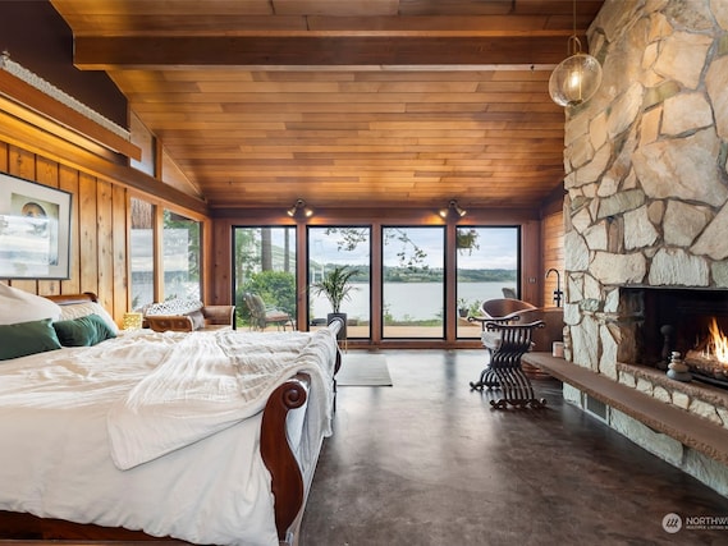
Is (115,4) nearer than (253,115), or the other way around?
(115,4)

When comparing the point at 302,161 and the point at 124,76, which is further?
the point at 302,161

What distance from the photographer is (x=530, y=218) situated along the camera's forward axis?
6.67m

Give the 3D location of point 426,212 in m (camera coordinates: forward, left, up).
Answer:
(6.59, -0.98, 0.95)

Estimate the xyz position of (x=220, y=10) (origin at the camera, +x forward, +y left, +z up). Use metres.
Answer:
(3.33, 1.17, 2.14)

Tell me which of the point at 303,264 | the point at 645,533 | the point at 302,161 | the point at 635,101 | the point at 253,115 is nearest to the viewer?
the point at 645,533

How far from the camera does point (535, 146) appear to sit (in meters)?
5.17

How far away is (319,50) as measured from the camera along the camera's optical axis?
3.55 metres

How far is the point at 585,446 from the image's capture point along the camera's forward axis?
9.66 feet

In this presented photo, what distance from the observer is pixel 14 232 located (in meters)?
2.95

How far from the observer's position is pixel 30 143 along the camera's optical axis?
3022 millimetres

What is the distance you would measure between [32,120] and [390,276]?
496 centimetres

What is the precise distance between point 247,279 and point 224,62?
3.82 meters

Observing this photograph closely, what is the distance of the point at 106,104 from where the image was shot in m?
3.99

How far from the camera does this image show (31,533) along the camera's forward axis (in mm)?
1541

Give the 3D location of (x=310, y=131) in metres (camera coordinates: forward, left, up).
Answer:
(4.87, 0.64, 1.68)

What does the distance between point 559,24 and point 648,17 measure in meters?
0.75

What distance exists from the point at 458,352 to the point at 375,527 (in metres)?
4.51

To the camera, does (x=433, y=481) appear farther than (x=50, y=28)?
No

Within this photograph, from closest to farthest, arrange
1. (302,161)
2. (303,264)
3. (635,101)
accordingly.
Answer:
(635,101), (302,161), (303,264)

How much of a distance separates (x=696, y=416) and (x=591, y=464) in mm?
651

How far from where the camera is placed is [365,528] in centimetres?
197

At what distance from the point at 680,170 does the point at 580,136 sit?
50.3 inches
